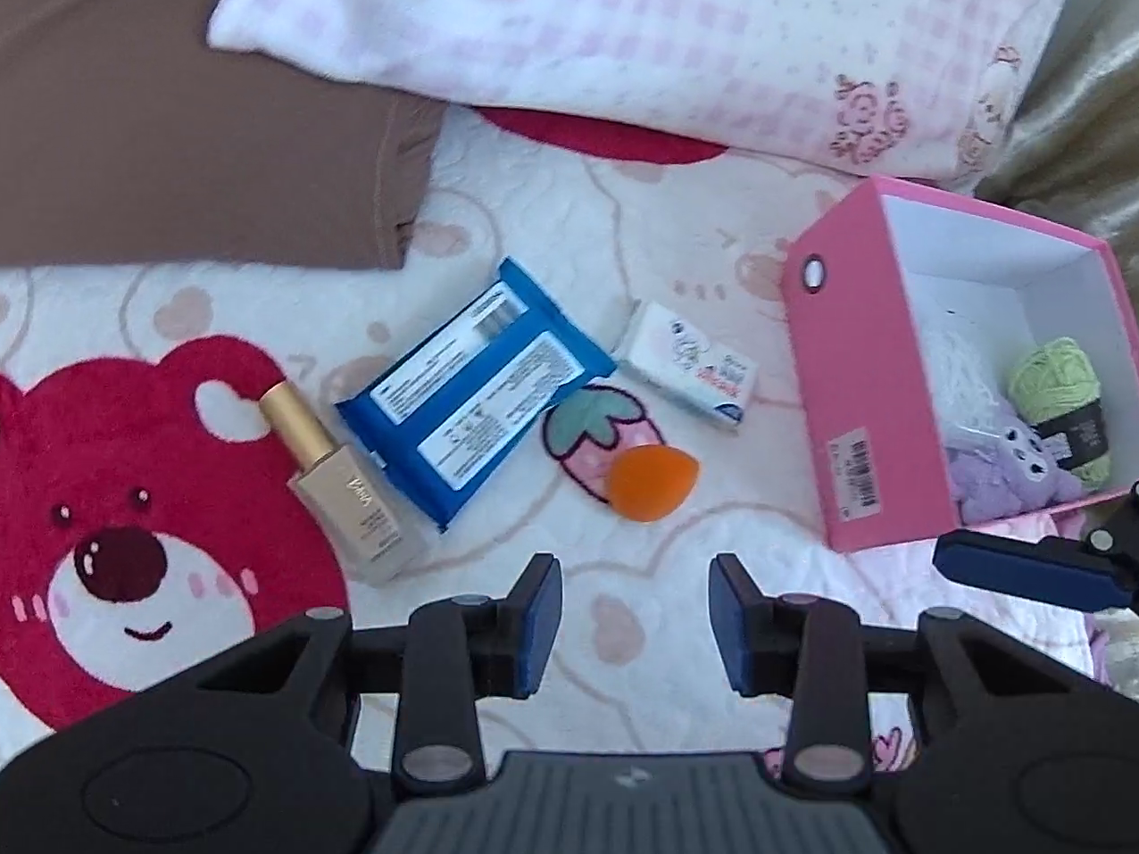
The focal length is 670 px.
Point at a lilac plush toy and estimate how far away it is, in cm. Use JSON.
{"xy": [1007, 470], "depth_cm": 42.3}
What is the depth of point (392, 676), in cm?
9.1
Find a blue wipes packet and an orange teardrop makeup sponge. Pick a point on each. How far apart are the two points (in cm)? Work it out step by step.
Blue wipes packet: at (471, 390), depth ≈ 33.3 cm
Orange teardrop makeup sponge: at (650, 479), depth ≈ 34.0 cm
Gap across the image ≈ 10.1 cm
Depth gap = 34.0 − 33.3 = 0.7 cm
Total distance = √(gap across the image² + depth gap²) = √(10.1² + 0.7²) = 10.1 cm
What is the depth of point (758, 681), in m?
0.103
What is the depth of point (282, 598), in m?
0.287
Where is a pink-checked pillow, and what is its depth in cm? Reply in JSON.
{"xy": [712, 15], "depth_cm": 34.2}
